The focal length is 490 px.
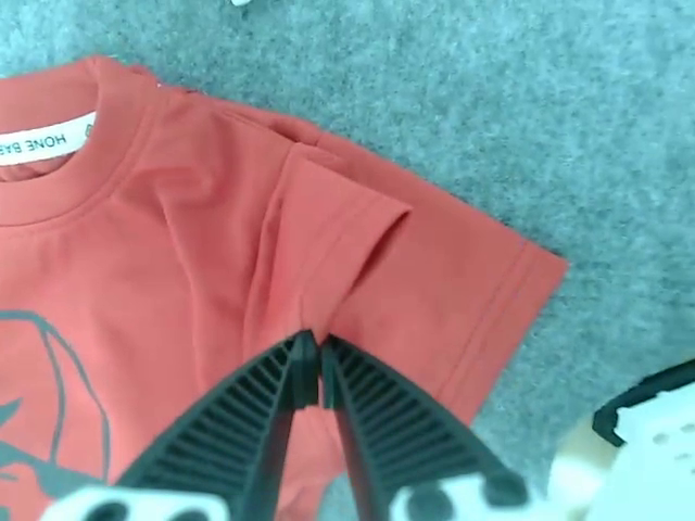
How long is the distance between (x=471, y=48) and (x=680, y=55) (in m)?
0.079

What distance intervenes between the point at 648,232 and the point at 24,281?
0.823ft

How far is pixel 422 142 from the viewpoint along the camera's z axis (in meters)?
0.203

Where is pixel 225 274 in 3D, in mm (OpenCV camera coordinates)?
(-46, 5, 188)

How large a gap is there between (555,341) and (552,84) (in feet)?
0.343

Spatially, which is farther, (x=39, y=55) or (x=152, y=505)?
(x=39, y=55)

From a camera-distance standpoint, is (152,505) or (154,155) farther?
(154,155)

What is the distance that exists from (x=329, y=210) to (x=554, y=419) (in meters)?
0.135

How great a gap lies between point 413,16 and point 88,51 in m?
0.140

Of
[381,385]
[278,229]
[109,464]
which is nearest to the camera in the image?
[381,385]

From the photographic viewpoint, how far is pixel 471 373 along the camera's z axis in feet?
0.611

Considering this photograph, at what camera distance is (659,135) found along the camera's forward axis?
0.192 m

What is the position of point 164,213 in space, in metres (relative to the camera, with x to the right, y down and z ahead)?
(-0.070, -0.019, 0.190)

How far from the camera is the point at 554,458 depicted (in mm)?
212

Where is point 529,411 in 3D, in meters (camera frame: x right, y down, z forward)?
(0.079, 0.064, 0.211)

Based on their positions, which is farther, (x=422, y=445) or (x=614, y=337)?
(x=614, y=337)

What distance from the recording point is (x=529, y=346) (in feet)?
0.682

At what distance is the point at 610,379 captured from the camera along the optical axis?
0.206 metres

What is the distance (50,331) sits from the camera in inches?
7.87

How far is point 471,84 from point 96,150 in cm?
15.4

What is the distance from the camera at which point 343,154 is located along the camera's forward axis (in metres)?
0.197

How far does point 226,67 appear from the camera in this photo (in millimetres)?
208

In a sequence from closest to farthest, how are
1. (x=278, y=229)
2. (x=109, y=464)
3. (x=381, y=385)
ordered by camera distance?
(x=381, y=385), (x=278, y=229), (x=109, y=464)
